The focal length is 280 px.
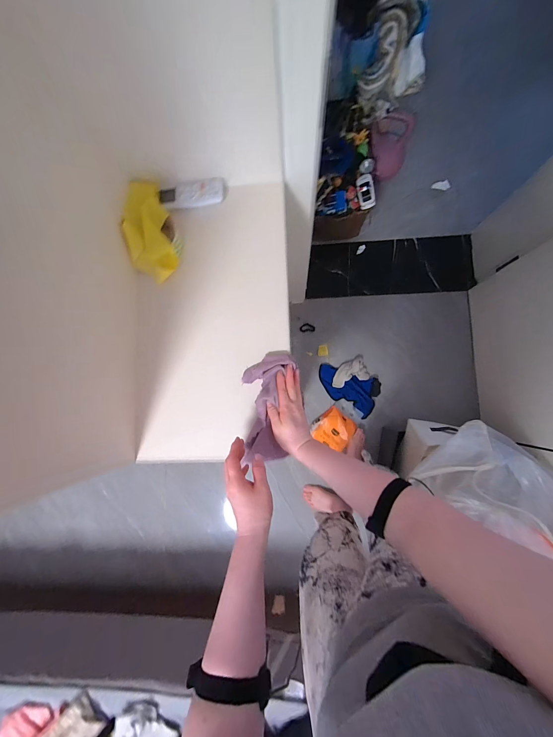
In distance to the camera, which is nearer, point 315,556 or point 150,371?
point 150,371

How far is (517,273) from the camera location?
1.17 m

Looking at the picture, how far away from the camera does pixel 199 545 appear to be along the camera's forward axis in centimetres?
131.3

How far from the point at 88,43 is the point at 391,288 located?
4.475 ft

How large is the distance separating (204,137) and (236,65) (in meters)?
0.12

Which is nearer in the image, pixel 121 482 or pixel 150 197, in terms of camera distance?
pixel 150 197

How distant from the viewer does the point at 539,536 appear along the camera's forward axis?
2.401 ft

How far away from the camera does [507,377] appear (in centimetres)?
129.4

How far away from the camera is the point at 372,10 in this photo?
85.5 cm

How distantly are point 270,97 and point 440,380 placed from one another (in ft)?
4.16

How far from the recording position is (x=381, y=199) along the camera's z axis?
1.59 m

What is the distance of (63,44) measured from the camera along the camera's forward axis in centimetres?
37.7

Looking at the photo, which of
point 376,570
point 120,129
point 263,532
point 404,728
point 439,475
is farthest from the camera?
point 439,475

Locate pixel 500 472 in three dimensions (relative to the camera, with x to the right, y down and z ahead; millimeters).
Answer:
(728, 338, 921)

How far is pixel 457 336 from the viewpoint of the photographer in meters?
1.36

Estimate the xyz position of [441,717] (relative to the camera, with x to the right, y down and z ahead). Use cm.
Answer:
(11.0, 23.3, 18.9)

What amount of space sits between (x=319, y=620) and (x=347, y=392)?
908 mm

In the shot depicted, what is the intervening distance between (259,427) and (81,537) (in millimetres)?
1436

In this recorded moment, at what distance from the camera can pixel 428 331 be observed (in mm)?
1379

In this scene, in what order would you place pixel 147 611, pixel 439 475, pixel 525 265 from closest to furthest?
1. pixel 439 475
2. pixel 525 265
3. pixel 147 611

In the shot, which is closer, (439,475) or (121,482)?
(439,475)

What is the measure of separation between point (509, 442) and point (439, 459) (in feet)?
0.90

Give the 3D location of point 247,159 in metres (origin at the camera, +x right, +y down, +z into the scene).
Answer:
(-0.061, -0.439, 0.595)
